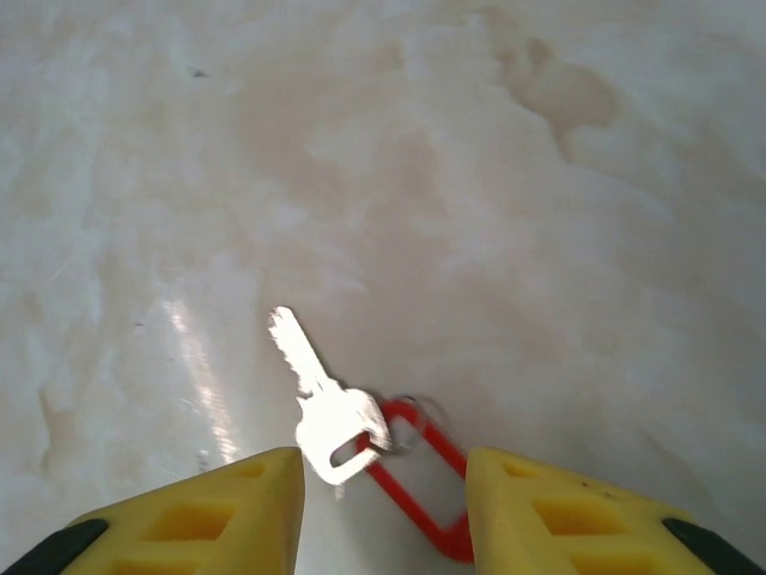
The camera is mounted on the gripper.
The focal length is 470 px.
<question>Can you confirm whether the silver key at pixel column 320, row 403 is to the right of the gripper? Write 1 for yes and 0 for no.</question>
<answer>0</answer>
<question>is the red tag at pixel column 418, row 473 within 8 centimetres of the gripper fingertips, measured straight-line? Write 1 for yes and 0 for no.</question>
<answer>1</answer>
